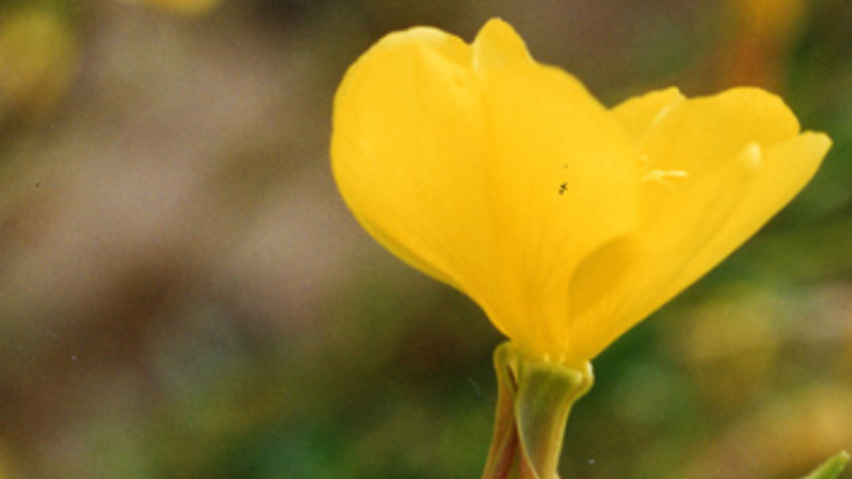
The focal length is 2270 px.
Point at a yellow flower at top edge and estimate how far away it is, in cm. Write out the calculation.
Pixel: (554, 181)
Opposite edges: (333, 148), (771, 215)
Span in the image = √((771 - 333)² + (215 - 148)²) = 443 px
Real span ≈ 3.4 cm
Depth = focal length · real span / span in the image = 2270 · 3.4 / 443 = 17.4 cm
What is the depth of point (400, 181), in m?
0.17
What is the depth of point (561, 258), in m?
0.17
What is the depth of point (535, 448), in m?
0.18
